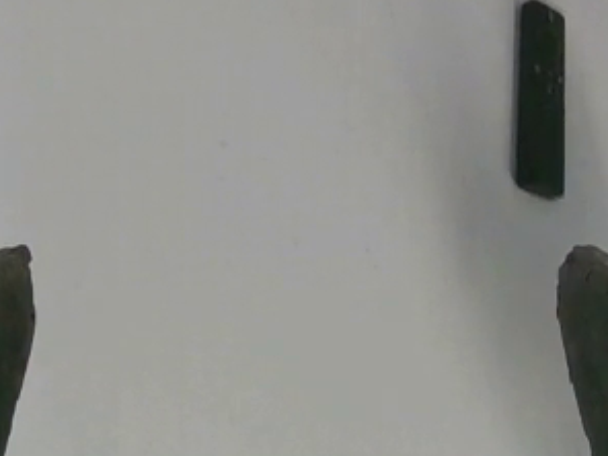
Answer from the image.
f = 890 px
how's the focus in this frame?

Soft, a bit blurry

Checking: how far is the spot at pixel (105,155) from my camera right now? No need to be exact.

44 cm

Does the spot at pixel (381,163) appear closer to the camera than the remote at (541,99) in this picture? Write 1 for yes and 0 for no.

1

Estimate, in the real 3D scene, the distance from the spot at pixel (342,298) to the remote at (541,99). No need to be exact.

23 cm

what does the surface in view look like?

It's a plain, smooth light grey or off-white surface.

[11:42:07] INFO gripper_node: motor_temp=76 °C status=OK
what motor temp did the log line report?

76 °C

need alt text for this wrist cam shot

A dark, elongated object lies on a plain pale surface near the top right, with gripper fingertips at both sides.

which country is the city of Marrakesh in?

Marrakesh is in Morocco.

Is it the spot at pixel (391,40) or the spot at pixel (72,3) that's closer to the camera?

the spot at pixel (72,3)

